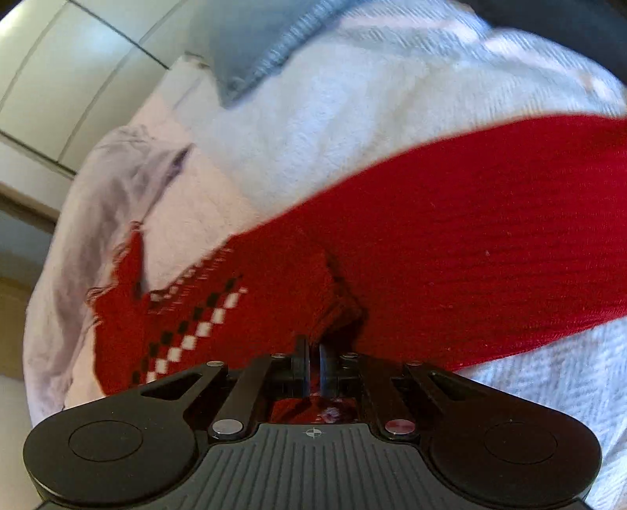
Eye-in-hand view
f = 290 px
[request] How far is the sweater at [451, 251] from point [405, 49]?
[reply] It comes to 8.5 inches.
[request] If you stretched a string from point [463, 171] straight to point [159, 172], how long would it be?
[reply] Close to 15.8 inches.
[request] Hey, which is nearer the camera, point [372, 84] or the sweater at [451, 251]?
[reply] The nearer one is the sweater at [451, 251].
